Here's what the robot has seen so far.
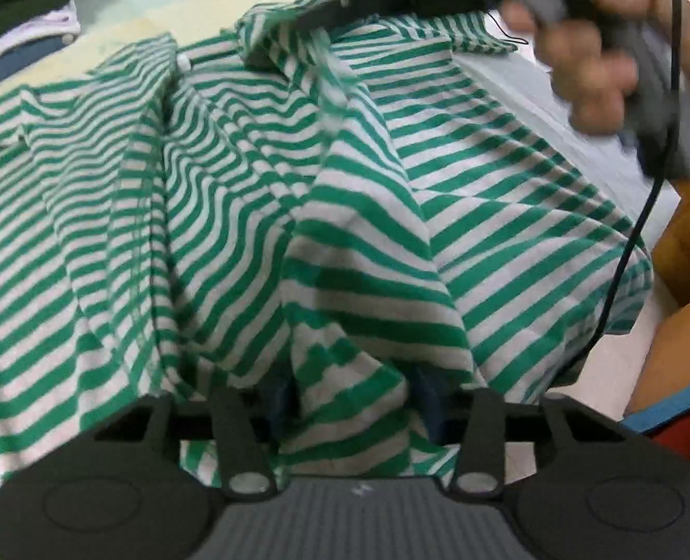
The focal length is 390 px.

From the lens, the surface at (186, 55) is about 0.248 m away.
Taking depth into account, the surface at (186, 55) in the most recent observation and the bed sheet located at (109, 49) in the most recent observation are 0.174 m apart.
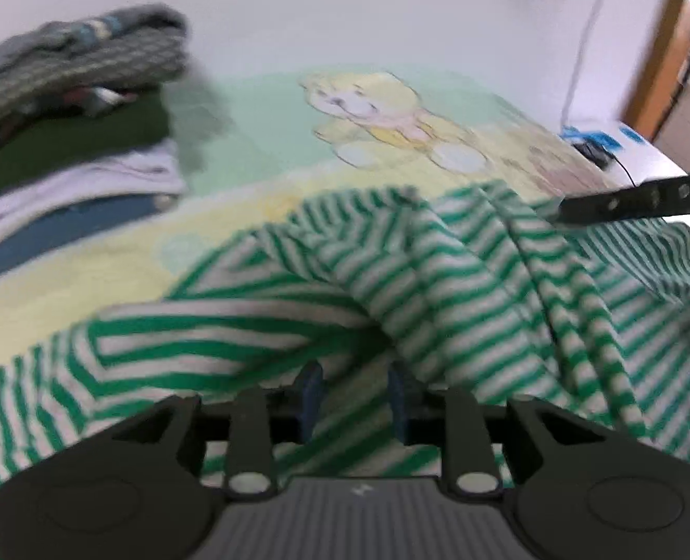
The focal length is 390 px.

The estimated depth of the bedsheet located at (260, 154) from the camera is 0.342 m.
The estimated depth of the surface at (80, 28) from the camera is 0.172 m.
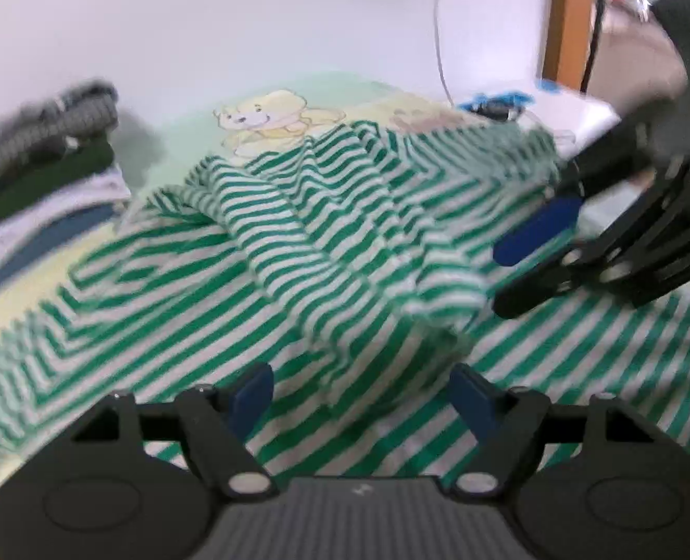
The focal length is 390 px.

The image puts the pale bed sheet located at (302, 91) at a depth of 0.621 m.
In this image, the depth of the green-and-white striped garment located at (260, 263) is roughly 0.264 m.
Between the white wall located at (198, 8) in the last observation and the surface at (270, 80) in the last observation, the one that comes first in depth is the white wall located at (198, 8) in the last observation.
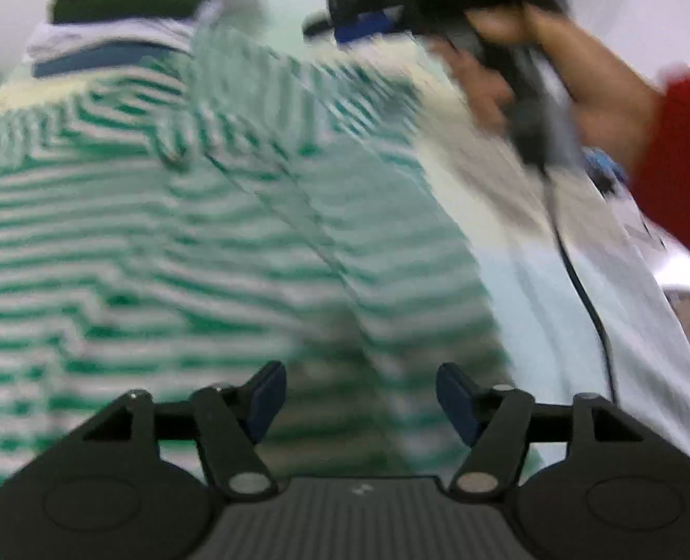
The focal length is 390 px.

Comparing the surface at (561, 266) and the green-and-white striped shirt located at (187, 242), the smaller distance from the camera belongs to the green-and-white striped shirt located at (187, 242).
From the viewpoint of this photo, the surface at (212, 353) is 0.178 m away.
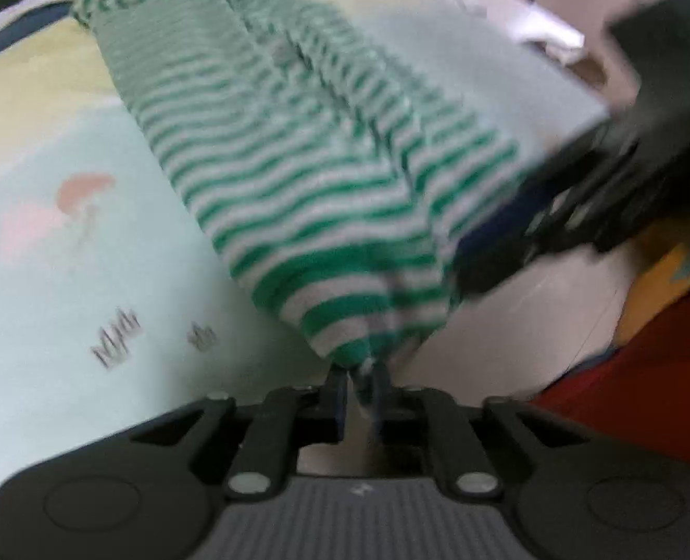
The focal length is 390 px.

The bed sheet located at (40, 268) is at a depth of 0.185 m.
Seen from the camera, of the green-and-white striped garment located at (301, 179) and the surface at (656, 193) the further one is the green-and-white striped garment located at (301, 179).
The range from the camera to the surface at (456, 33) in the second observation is 0.536 m.
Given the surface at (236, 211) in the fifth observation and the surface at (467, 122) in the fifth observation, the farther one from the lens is the surface at (467, 122) in the fifth observation.
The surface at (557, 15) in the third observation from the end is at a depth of 1.051 m.
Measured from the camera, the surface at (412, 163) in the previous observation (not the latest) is 0.279 m away.
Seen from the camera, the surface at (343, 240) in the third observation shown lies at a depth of 0.279 m.
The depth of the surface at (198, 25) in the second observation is 0.366 m.
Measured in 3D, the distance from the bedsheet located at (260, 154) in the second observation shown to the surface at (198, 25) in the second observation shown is 0.213 m.
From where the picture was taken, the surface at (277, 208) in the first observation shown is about 0.203 m away.
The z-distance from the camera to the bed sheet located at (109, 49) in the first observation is 0.316 m.
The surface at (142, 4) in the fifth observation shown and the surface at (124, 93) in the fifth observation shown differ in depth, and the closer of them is the surface at (124, 93) in the fifth observation shown.
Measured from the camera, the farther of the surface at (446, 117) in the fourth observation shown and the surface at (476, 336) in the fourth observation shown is the surface at (446, 117) in the fourth observation shown.
